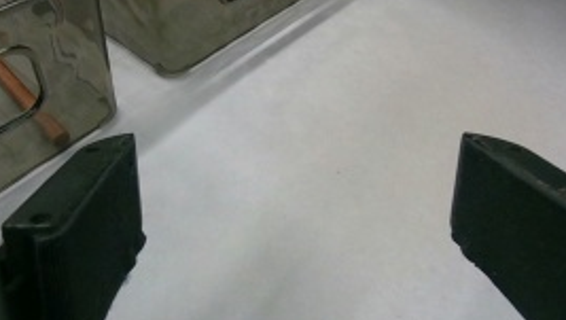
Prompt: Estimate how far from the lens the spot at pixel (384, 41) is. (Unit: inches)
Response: Roughly 11.1in from the viewpoint.

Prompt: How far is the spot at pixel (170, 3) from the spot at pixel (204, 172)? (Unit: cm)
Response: Approximately 7.8cm.

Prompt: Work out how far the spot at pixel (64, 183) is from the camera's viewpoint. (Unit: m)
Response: Roughly 0.076m from the viewpoint.

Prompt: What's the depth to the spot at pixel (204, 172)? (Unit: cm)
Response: Maybe 20.1cm.

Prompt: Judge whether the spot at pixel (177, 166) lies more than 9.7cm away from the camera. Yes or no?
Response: Yes.

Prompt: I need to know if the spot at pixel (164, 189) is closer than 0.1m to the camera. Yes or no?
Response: No.

